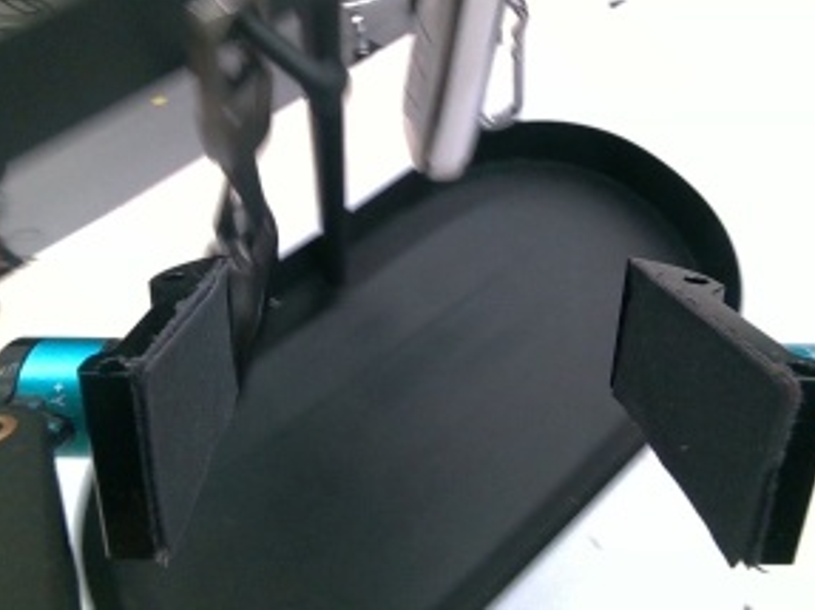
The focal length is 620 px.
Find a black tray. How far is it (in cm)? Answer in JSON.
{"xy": [430, 435], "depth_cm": 25.8}
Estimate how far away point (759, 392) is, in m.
0.070
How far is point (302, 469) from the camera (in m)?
0.253
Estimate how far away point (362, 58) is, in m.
1.209
